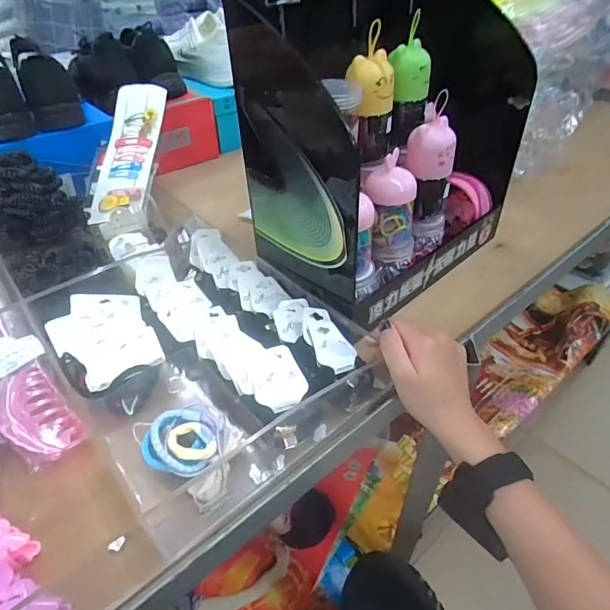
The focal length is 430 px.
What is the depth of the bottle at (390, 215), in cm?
47.5
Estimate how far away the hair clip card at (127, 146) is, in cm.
68.0
